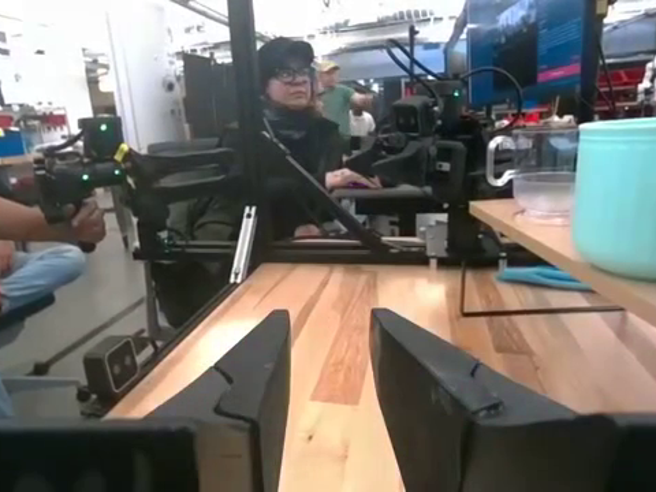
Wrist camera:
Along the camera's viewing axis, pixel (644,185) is 25cm out.
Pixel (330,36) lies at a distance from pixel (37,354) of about 351cm.
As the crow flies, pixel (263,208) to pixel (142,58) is 427cm.
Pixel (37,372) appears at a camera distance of 198cm.
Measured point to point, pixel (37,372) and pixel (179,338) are 193cm apart.
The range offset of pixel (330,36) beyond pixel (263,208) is 330cm.
